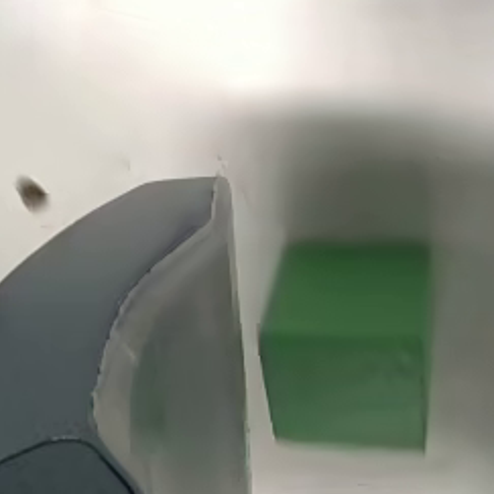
Which way should the green cube @ x=346, y=324 slide to get closer to the centre of the photo, right or left?
left
In normalised coordinates running from -1 at the left edge to +1 at the right edge, is the green cube @ x=346, y=324's horizontal coordinate negative or positive?
positive
